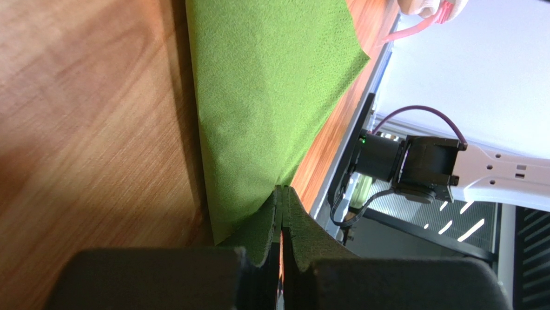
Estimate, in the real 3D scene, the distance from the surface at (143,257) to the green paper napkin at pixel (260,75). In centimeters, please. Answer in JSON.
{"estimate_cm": 6.3}
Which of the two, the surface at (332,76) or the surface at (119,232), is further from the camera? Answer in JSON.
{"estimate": "surface at (332,76)"}
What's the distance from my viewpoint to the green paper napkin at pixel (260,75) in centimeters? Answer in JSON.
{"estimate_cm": 8.5}
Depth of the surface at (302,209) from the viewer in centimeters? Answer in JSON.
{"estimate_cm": 11.0}
